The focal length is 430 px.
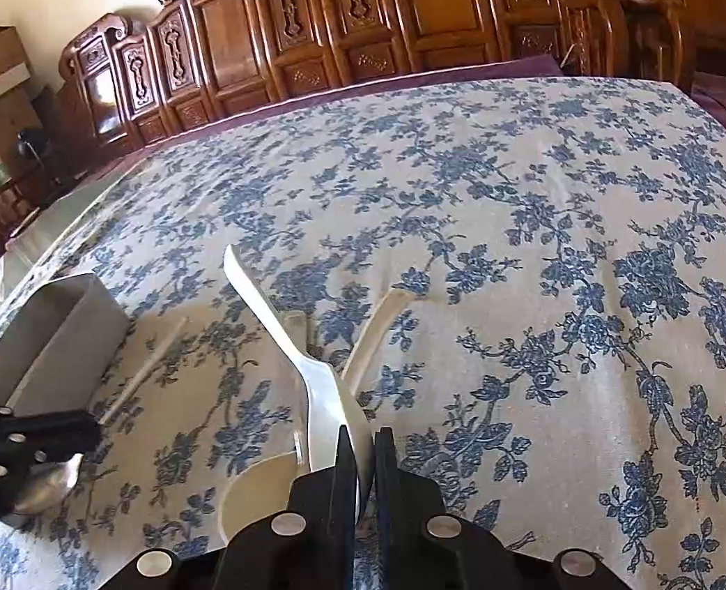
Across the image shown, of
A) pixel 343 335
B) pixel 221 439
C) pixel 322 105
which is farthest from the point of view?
pixel 322 105

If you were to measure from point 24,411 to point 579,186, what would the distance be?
0.44 metres

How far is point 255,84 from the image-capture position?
51.43 inches

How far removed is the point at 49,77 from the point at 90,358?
216.3 centimetres

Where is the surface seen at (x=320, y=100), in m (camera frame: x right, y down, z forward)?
(-0.122, -0.561, 1.146)

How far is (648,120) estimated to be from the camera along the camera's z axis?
1.243ft

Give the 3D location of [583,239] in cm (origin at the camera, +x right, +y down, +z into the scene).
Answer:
(14.5, -3.9, 25.6)

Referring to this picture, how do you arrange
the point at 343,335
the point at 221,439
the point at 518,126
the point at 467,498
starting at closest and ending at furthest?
the point at 467,498, the point at 221,439, the point at 343,335, the point at 518,126

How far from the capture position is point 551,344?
206 mm

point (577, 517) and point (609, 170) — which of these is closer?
point (577, 517)

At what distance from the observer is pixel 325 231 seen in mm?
344

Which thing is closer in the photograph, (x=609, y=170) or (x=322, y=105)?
(x=609, y=170)

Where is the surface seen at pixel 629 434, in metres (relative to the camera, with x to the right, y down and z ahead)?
(0.118, 0.059, 0.156)

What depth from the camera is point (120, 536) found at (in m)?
0.18

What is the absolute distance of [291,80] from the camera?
4.163ft

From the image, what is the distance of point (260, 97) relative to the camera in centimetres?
132.7

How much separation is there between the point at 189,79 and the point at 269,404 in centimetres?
154.0

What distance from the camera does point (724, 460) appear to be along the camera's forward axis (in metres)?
0.13

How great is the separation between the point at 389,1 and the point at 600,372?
1.26 m

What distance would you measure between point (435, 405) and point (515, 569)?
0.14m

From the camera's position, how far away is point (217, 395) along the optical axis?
0.24m

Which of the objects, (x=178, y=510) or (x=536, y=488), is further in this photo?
(x=178, y=510)

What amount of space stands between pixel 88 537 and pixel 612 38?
854 mm
